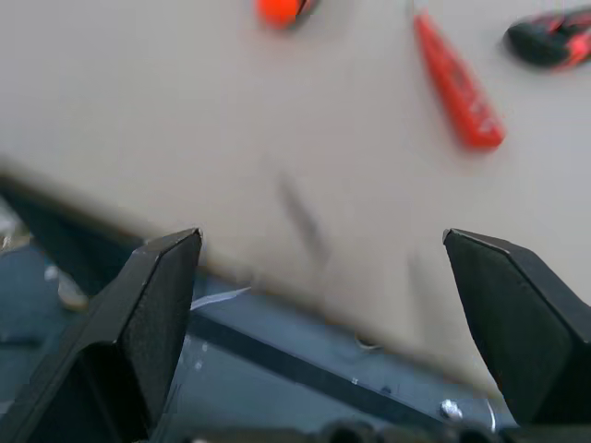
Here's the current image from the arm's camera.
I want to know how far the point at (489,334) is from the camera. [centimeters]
around 8.1 cm
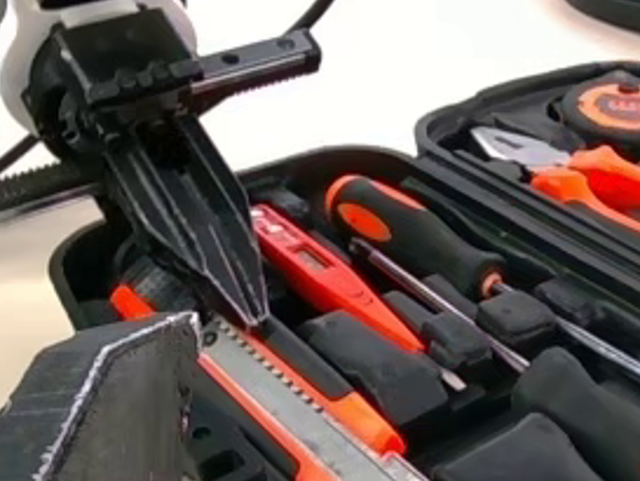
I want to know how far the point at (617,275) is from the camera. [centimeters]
around 27.6 cm
